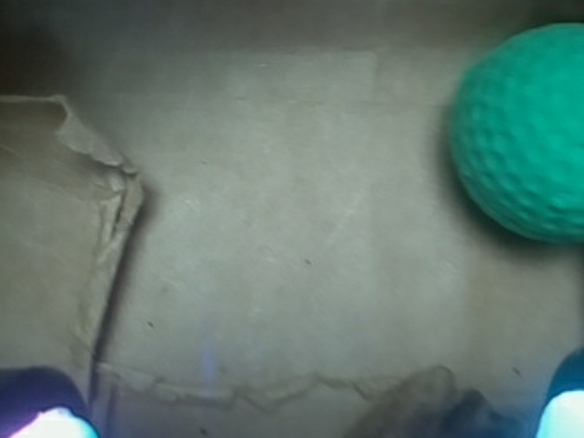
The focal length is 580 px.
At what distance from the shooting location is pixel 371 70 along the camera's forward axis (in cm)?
12.5

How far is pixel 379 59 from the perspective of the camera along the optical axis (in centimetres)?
12.4

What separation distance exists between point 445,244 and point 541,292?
0.02 meters

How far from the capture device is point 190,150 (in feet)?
0.40

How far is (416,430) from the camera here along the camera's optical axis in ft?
0.34

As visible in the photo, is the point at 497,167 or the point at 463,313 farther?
the point at 463,313

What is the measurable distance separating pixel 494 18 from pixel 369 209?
50mm

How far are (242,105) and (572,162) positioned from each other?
6.6 centimetres

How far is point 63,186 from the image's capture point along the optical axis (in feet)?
0.37

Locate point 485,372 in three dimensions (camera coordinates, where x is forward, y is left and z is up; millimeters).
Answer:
(120, -41, -32)

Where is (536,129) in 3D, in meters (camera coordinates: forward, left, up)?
(0.092, -0.040, 0.014)

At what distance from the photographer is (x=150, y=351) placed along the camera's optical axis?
115 mm

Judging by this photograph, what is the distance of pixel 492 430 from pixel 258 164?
70 mm

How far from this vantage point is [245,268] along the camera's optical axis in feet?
0.39

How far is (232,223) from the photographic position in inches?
4.73

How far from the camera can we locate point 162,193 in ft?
0.39

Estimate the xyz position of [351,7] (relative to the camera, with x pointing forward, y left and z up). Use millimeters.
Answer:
(121, -13, 45)

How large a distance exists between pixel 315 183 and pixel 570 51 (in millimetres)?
55

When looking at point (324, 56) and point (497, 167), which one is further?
point (324, 56)

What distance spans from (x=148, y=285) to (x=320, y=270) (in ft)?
0.12
